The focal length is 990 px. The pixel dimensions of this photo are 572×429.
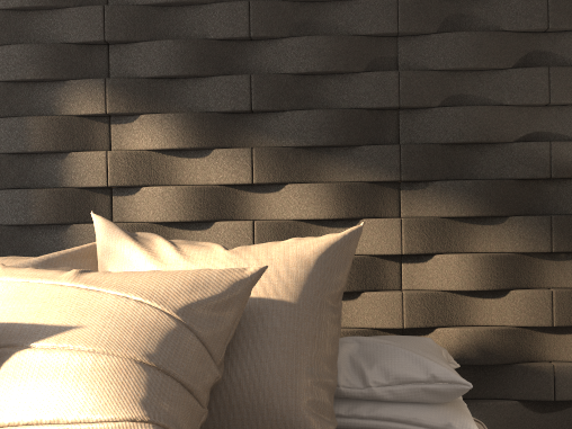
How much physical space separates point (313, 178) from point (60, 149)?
702 millimetres

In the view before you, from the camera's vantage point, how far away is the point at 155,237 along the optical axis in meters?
2.23

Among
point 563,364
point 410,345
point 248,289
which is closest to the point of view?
point 248,289

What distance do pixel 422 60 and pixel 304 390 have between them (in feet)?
3.61

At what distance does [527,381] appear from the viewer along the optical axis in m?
2.66

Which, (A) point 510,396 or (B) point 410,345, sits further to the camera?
(A) point 510,396

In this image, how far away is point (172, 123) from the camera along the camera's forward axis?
106 inches

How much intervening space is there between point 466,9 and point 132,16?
2.99ft

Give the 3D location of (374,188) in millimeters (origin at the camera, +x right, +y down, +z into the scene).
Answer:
(241, -70, 2703)

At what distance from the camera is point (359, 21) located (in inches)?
106

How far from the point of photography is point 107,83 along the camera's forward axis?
8.90 feet

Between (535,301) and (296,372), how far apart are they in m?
0.93

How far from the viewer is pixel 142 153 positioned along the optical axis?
273 centimetres

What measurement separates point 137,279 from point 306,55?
1.04 m

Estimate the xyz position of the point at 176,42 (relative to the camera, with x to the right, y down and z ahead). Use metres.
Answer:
(-0.30, -0.47, 2.70)

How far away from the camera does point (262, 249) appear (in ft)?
7.08

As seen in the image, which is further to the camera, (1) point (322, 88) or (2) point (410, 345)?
(1) point (322, 88)

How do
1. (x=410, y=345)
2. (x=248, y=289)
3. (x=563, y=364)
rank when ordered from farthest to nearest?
1. (x=563, y=364)
2. (x=410, y=345)
3. (x=248, y=289)

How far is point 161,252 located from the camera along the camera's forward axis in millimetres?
2155

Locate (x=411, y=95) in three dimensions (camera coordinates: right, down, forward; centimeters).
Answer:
(34, -32, 267)

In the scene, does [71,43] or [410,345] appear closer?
[410,345]

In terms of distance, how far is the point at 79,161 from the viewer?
8.96ft

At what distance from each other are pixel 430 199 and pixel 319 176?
310 millimetres
